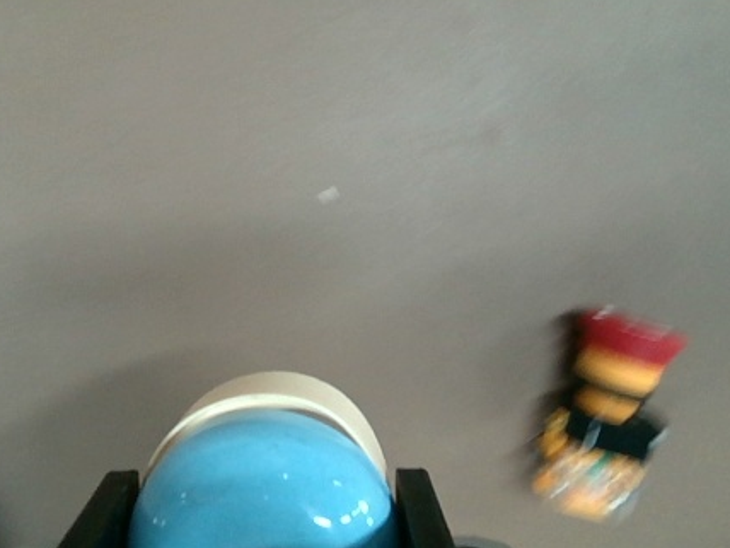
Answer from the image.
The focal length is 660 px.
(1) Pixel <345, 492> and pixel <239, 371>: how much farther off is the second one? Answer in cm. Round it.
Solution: Close to 14 cm.
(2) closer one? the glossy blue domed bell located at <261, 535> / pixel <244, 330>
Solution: Going with the glossy blue domed bell located at <261, 535>.
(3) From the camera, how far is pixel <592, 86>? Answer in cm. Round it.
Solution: It's about 28 cm away.
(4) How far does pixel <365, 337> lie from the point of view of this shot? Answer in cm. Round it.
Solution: Approximately 28 cm.
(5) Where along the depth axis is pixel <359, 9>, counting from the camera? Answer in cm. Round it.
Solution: Looks like 26 cm.
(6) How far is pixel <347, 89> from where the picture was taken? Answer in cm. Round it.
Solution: I'd estimate 27 cm.
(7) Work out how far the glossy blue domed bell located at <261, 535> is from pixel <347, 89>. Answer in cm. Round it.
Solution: I get 19 cm.
